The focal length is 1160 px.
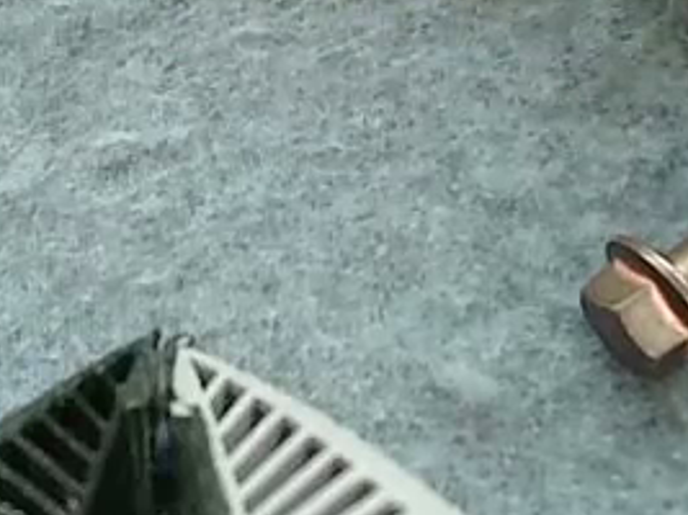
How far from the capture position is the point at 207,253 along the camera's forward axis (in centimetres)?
18.1

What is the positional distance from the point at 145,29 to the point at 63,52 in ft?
0.052

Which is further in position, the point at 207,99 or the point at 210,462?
the point at 207,99

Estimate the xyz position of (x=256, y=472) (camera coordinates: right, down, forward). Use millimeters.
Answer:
(-8, 20, 108)

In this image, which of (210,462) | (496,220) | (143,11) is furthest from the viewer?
(143,11)

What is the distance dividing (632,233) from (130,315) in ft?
0.248

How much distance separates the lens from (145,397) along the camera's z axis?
0.119 meters

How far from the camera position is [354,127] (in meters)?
0.183

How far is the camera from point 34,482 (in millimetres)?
107

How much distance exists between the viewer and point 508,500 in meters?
0.160

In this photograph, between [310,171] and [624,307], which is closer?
[624,307]

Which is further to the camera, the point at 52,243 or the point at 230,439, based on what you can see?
the point at 52,243

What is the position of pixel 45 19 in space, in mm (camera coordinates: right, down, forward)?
(-54, -43, 204)

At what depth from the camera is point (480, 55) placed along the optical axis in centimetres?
18.2

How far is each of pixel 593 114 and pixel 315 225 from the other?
44mm

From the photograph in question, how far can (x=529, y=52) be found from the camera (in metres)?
0.180

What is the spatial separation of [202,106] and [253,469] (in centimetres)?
9.3

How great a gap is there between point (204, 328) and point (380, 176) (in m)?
0.036

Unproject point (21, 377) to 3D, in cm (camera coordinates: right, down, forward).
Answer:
(-5.0, 1.9, 17.9)

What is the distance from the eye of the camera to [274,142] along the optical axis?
18.5cm

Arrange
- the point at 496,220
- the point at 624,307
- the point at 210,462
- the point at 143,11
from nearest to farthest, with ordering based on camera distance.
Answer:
the point at 210,462 → the point at 624,307 → the point at 496,220 → the point at 143,11

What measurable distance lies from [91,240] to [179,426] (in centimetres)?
7.5

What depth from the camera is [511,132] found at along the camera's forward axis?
6.94 inches
